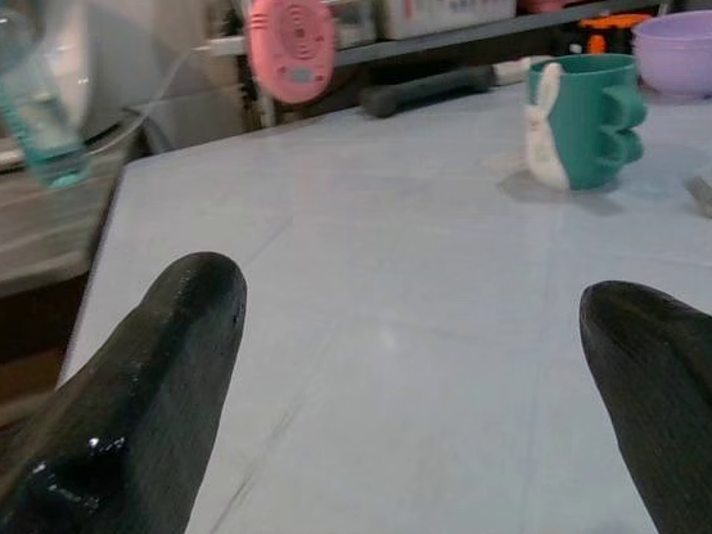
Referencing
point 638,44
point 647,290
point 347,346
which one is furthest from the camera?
point 638,44

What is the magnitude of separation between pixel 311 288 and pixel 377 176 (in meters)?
0.188

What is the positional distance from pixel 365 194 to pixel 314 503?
0.297m

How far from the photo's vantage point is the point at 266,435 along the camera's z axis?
0.750 ft

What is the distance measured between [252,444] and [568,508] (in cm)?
12.7

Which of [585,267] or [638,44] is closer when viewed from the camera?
[585,267]

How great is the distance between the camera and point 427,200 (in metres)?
0.421

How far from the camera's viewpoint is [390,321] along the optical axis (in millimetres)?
288

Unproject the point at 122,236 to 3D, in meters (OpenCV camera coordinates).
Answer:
(-0.201, -0.027, 0.460)

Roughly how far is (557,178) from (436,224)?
3.93 inches

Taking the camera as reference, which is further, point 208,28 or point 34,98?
point 208,28

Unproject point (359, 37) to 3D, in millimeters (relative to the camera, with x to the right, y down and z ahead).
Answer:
(5, -316, 717)

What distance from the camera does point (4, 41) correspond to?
1.831ft

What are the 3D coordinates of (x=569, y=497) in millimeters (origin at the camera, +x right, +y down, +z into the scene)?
(76, 82, 182)

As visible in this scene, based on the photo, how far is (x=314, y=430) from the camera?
227 mm

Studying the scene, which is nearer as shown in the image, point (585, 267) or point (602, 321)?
point (602, 321)

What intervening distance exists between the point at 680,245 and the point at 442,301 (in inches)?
6.14

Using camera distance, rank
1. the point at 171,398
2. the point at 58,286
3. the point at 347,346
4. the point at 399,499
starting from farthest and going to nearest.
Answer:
the point at 58,286
the point at 347,346
the point at 399,499
the point at 171,398

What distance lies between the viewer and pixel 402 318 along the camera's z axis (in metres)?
0.288

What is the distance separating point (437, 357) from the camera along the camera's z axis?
0.256 m

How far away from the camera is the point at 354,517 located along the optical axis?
189 millimetres

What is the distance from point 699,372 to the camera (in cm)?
6.6

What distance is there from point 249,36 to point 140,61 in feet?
1.176
